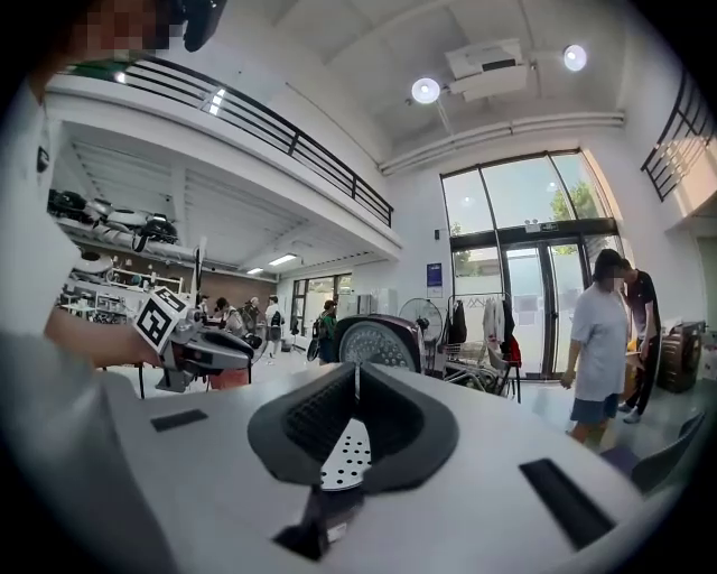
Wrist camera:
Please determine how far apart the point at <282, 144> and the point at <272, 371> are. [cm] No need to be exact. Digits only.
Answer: 428
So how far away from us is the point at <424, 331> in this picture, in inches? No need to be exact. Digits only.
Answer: 96
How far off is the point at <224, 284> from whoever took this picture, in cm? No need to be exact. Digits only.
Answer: 492
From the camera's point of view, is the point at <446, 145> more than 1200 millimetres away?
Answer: Yep.
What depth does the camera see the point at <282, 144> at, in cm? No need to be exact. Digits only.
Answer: 187
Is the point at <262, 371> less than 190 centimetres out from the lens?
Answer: Nope.
